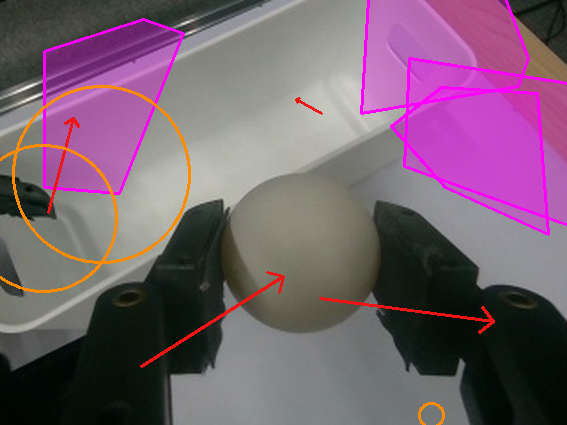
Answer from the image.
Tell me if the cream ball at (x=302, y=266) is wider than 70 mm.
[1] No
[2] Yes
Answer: [1] No
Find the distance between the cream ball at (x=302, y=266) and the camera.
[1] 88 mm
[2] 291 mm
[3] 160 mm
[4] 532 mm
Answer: [1] 88 mm
